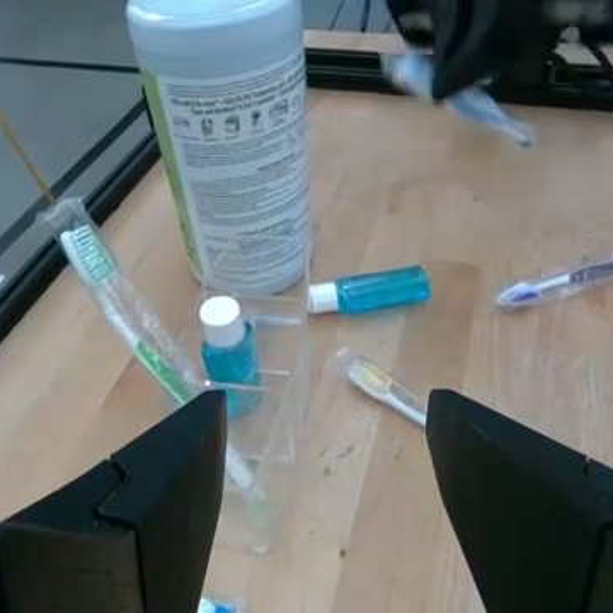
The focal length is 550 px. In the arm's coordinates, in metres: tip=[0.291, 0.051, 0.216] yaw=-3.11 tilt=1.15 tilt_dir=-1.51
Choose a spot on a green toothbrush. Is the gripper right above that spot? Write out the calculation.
Green toothbrush: at (120, 324)
Going straight down, the gripper lands: below the picture
Offset right in the picture ≈ -0.092 m
Offset up in the picture ≈ 0.124 m
Picture right, in the arm's axes = (cos(yaw), sin(yaw)) = (cos(-3.11), sin(-3.11)) = (-1.000, -0.032)
Picture up, in the arm's axes = (-sin(yaw), cos(yaw)) = (0.032, -1.000)
Move = offset right · picture right + offset up · picture up = -0.092 · (-1.000, -0.032) + 0.124 · (0.032, -1.000) = (0.096, -0.121) m
New position = tip + move = (0.291, 0.051) + (0.096, -0.121) = (0.387, -0.070) m
Length of the move = √(0.096² + (-0.121)²) = 0.154 m
Lined up (within 0.02 m)? 0.154 ≥ 0.02, so no
